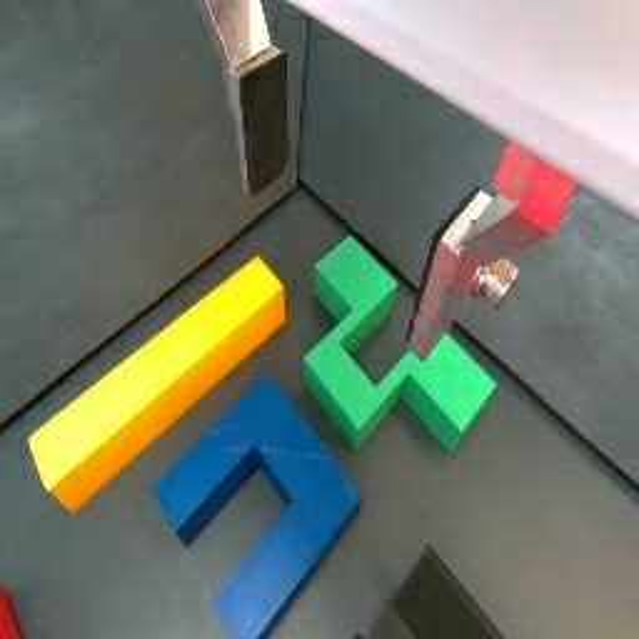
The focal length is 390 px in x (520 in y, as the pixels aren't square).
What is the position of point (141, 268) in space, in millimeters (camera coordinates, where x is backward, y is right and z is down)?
(-351, -154, -37)

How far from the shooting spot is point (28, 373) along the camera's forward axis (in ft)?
1.017

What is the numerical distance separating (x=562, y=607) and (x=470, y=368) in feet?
0.428

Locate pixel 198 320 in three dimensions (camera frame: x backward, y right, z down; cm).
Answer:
(-31.2, -9.1, -0.1)

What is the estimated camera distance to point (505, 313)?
33.1 centimetres

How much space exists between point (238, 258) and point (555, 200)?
33.8 cm

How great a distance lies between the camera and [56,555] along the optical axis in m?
0.267

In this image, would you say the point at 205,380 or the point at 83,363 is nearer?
the point at 205,380

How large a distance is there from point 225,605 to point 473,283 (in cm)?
19.9

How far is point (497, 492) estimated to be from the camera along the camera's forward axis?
28.8 cm

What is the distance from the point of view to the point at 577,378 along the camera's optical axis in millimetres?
304

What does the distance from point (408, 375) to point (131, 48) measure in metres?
0.315

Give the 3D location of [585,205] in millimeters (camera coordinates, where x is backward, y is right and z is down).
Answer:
(-302, 213, -68)

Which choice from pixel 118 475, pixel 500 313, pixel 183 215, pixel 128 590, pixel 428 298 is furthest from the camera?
pixel 183 215

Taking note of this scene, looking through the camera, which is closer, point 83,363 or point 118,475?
point 118,475

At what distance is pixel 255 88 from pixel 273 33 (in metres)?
0.336

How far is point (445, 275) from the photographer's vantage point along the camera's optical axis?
0.373 ft

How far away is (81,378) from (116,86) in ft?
0.625

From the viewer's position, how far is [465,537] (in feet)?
0.898

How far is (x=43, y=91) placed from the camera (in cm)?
30.7

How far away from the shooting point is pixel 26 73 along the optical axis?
300mm

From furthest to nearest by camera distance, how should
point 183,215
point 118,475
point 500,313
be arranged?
1. point 183,215
2. point 500,313
3. point 118,475

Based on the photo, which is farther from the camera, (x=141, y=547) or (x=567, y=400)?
(x=567, y=400)
